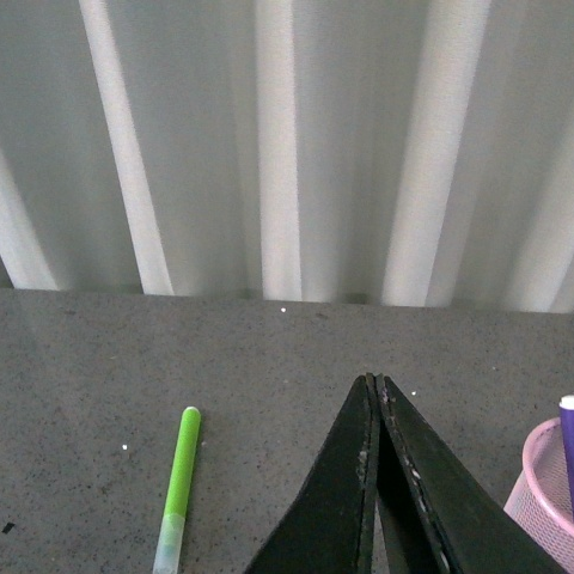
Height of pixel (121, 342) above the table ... 0 cm
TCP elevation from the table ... 25 cm
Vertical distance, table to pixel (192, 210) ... 11 cm
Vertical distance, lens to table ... 33 cm
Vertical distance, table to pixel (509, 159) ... 17 cm
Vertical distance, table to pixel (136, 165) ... 17 cm
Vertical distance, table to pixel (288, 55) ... 27 cm
